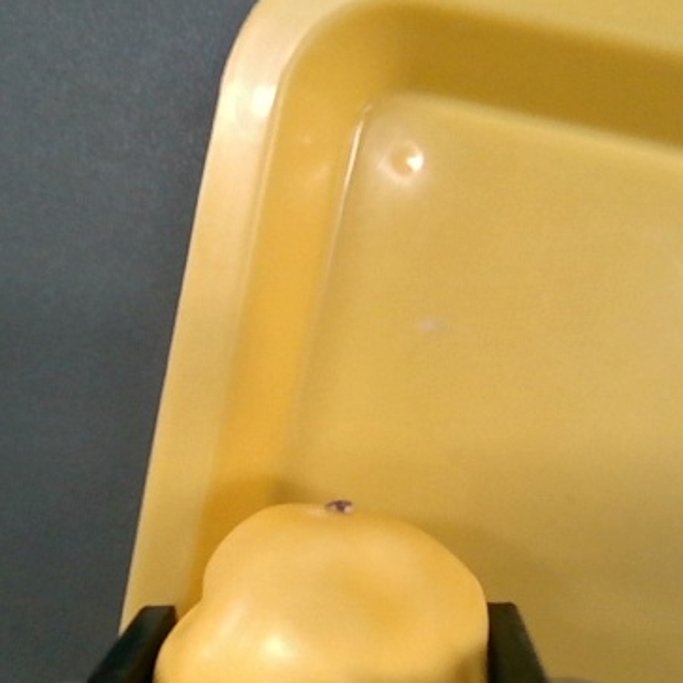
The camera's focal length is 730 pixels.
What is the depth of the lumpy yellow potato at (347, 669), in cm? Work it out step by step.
Real span: about 6.0 cm
Endpoints: (155, 669), (486, 669)
Apparent span = 486 - 155 = 331 px
Distance from the camera = focal length * real span / apparent span = 730 * 6.0 / 331 = 13.2 cm
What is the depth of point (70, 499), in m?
0.194
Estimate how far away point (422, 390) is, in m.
0.178
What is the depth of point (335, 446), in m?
0.182
